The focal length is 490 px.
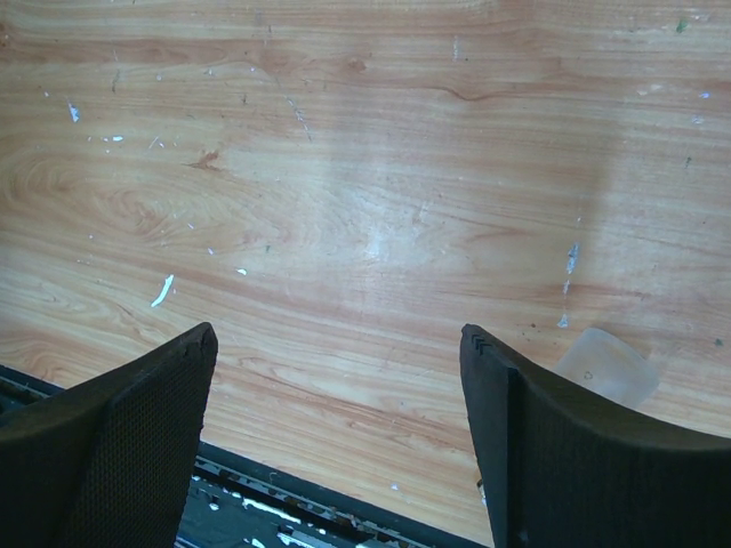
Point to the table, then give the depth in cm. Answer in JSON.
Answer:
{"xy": [359, 172], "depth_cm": 26.4}

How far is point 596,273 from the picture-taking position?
0.232 m

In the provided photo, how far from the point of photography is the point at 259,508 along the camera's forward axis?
353 millimetres

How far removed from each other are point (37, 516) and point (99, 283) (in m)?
0.335

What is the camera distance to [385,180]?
0.852 ft

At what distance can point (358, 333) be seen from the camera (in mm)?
288

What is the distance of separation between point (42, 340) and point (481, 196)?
377mm

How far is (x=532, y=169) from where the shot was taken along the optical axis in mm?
231

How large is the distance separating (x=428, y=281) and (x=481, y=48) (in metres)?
0.116

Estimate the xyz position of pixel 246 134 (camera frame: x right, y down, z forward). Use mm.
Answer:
(-70, -82, 285)

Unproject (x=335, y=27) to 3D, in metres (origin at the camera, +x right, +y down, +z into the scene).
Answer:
(-0.016, -0.127, 0.251)

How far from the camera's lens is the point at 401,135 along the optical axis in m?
0.251

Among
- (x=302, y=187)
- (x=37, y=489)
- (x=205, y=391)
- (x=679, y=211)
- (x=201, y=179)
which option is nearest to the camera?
(x=37, y=489)

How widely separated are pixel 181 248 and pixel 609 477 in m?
0.307

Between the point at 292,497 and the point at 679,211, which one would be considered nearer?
the point at 679,211

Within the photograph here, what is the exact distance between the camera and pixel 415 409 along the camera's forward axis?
0.936 ft

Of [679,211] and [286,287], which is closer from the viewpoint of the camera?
[679,211]

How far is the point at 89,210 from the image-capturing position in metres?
0.348
